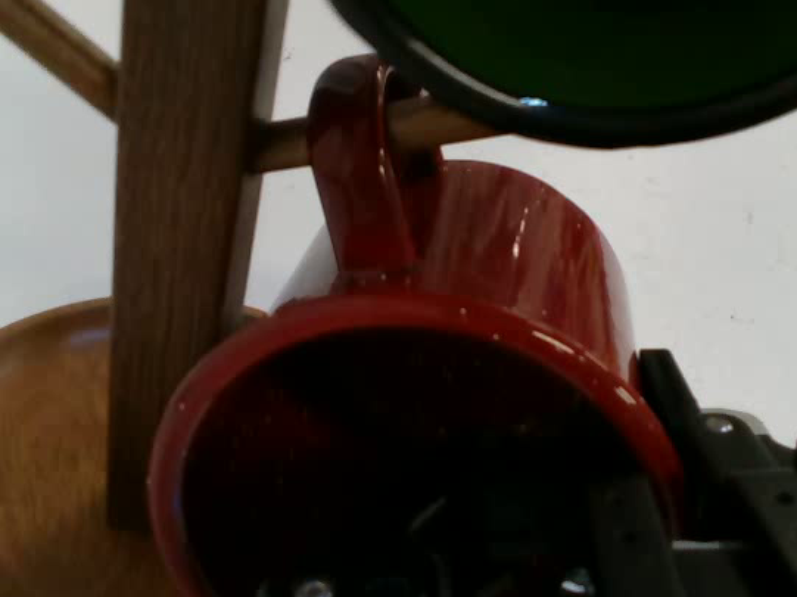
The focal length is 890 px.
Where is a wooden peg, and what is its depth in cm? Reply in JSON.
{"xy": [435, 128], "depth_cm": 14.7}
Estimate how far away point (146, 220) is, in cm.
16.9
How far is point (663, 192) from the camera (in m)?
0.470
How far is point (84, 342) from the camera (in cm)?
28.3
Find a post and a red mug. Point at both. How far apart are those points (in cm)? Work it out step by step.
Post: pixel (184, 189), depth ≈ 16.4 cm
Red mug: pixel (486, 294), depth ≈ 13.1 cm
Difference in the image plane ≈ 5.8 cm
Depth difference = 16.4 - 13.1 = 3.3 cm
Straight-line distance = sqrt(difference in the image plane^2 + depth difference^2) = sqrt(5.8^2 + 3.3^2) = 6.7 cm
